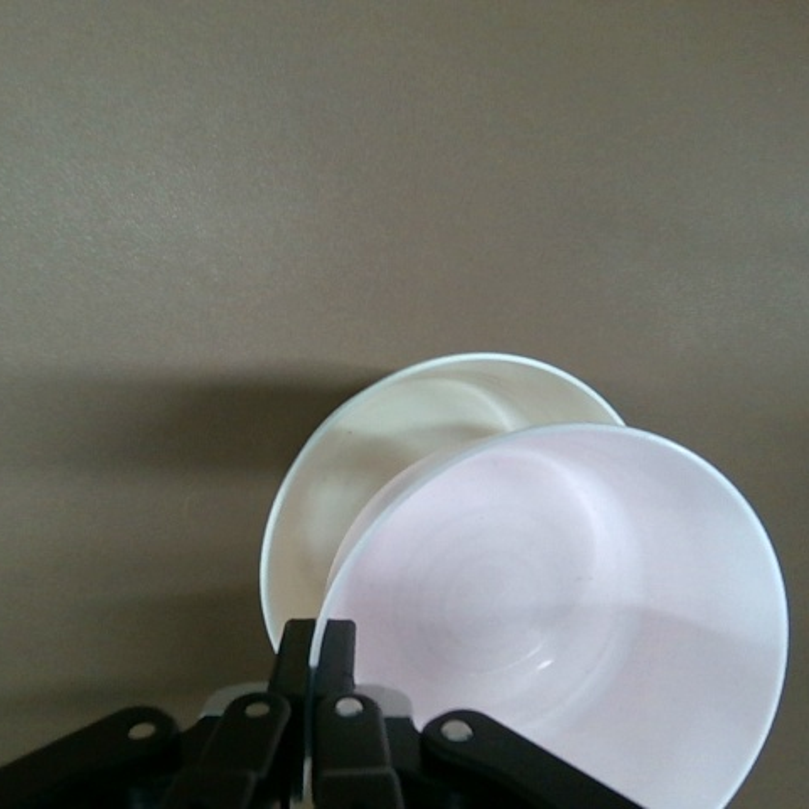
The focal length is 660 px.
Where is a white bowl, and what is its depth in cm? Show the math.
Location: (388, 445)
Edges: (261, 554), (554, 368)
Size in the image = √((554 - 261)² + (554 - 368)²) = 347 px
Physical size ≈ 11.7 cm
Distance from the camera = focal length × physical size / size in the image = 660 × 11.7 / 347 = 22.3 cm
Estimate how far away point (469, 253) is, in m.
0.219
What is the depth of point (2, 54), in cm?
17.9
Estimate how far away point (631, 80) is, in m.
0.221
